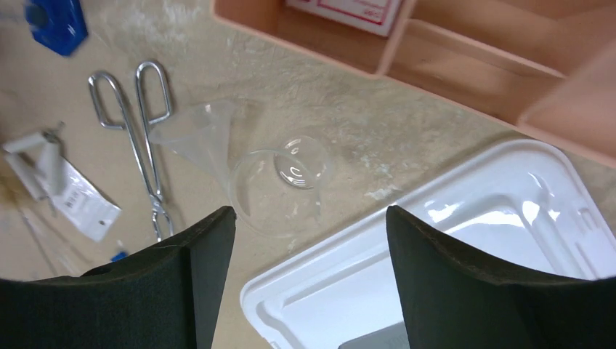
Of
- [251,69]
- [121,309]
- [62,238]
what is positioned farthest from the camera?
[62,238]

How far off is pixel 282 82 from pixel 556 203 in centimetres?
20.3

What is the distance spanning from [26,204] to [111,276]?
14.85 inches

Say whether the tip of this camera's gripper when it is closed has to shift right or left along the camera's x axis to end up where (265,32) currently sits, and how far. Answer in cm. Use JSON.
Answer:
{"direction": "left", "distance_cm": 2.5}

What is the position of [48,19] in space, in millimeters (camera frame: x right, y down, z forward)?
(-213, -128, 250)

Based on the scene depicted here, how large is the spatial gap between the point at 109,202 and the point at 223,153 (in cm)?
14.1

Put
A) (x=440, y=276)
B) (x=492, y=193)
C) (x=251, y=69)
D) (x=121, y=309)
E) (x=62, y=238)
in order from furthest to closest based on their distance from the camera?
(x=62, y=238)
(x=251, y=69)
(x=492, y=193)
(x=440, y=276)
(x=121, y=309)

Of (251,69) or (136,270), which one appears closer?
(136,270)

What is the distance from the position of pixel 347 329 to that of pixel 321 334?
0.026 metres

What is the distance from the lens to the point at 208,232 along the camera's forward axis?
11.1 cm

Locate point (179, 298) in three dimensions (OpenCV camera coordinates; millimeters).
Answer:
(-38, 33, 88)

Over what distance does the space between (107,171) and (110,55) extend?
10.7 centimetres

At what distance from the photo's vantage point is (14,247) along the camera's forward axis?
0.366 meters

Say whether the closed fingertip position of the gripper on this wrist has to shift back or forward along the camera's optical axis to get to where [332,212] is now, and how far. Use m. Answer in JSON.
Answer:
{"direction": "forward", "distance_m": 0.111}

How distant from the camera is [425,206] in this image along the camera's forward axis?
226 millimetres

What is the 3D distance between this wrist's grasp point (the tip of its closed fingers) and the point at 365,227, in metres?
0.106

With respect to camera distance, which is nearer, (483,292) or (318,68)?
(483,292)

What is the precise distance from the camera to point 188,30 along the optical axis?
0.777ft

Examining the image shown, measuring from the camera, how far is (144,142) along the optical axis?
0.914ft

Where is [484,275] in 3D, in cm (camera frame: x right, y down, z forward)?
(3.8, 2.1, 7.0)

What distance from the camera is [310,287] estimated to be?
0.900 feet

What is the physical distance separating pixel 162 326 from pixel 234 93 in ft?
0.651

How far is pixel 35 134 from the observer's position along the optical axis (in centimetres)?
29.4

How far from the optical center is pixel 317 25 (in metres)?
0.205

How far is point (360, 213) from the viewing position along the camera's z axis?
25.5 cm

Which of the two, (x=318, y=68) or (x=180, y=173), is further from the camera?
(x=180, y=173)

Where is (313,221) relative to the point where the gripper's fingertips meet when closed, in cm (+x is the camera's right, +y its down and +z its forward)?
(0.1, 2.0, 11.8)
